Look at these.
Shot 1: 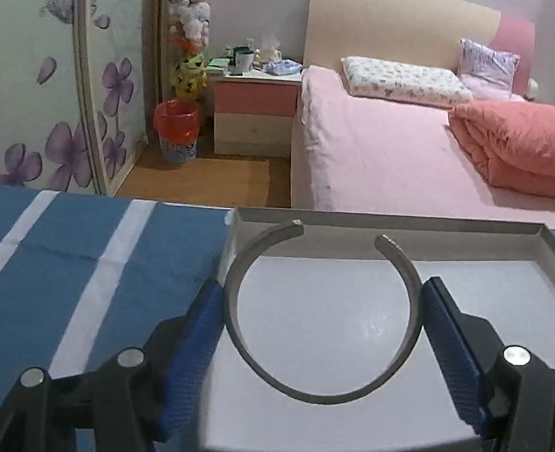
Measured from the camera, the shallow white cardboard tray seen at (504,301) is 27.5 cm away.
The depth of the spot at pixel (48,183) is 112.3 cm.
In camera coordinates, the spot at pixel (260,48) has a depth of 189.3 cm.
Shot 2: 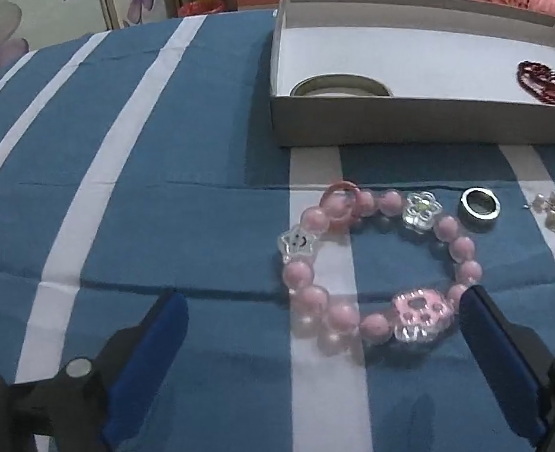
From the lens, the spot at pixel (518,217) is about 16.0 cm away.
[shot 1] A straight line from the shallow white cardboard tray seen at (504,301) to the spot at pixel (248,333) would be 22.3 cm long.
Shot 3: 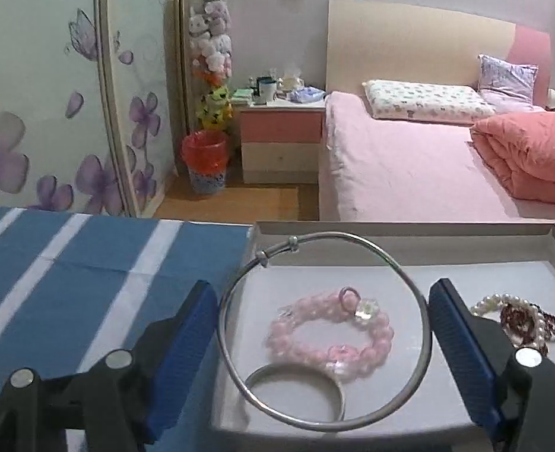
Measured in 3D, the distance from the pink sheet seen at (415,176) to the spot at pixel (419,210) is 22.5 cm.
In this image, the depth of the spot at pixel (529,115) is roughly 109.4 cm.
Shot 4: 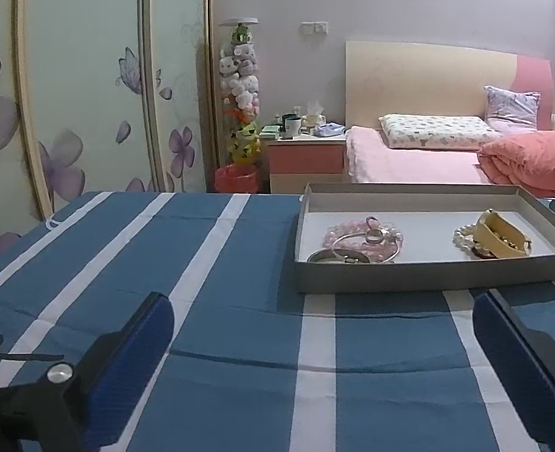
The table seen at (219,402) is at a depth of 23.1 cm.
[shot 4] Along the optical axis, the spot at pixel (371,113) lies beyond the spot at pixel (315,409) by 193.3 cm.
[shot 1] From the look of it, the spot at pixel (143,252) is 31.1 cm from the camera.
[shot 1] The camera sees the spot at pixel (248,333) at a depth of 25.2 cm.
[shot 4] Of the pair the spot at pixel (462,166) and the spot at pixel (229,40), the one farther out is the spot at pixel (229,40).
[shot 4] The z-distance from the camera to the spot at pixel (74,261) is 40.2 cm.
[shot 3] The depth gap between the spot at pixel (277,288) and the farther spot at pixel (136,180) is 133.1 cm.
